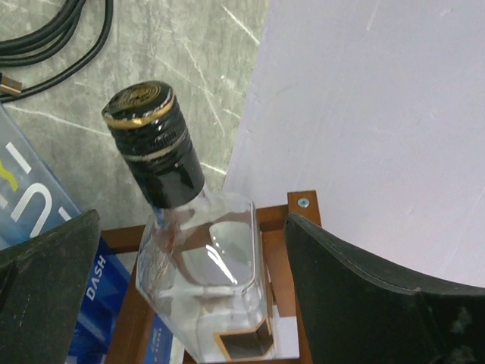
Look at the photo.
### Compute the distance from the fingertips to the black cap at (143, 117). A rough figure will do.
About 2 inches.

